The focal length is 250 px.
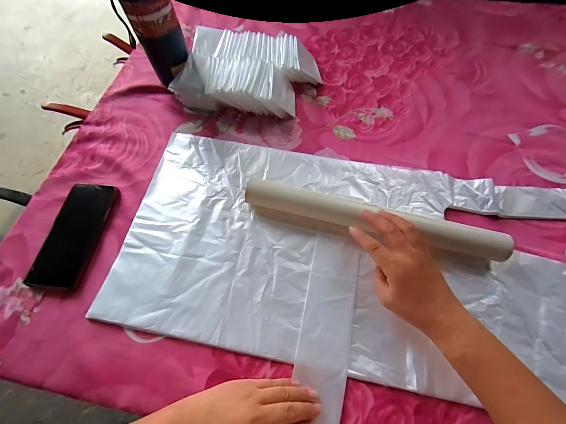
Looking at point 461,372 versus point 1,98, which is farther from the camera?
point 1,98

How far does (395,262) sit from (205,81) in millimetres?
428

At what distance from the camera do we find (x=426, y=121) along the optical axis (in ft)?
1.509

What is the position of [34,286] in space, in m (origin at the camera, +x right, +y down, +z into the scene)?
(-0.346, 0.103, 0.349)

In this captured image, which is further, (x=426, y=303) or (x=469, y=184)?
(x=469, y=184)

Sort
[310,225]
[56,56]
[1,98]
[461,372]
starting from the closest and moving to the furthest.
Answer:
[461,372], [310,225], [1,98], [56,56]

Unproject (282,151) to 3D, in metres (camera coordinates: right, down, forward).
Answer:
(-0.001, -0.104, 0.427)

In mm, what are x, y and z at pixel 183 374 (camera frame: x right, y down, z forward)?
(-121, 198, 305)

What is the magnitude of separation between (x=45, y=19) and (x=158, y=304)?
189.3 centimetres

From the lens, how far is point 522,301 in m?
0.321

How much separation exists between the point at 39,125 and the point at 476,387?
169.0 centimetres

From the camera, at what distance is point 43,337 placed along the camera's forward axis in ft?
1.072

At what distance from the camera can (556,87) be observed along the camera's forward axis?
0.478 metres

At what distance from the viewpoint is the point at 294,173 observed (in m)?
0.407

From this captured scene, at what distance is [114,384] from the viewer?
30.3 centimetres

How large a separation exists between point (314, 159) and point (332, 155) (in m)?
0.036

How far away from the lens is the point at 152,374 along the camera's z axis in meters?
0.307

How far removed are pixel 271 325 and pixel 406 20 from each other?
70.0cm

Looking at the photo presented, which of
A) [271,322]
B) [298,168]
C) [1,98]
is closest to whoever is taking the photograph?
[271,322]

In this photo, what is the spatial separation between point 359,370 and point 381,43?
0.620m

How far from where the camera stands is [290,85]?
0.481m

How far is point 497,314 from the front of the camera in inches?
12.56

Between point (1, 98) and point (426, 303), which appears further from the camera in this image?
point (1, 98)
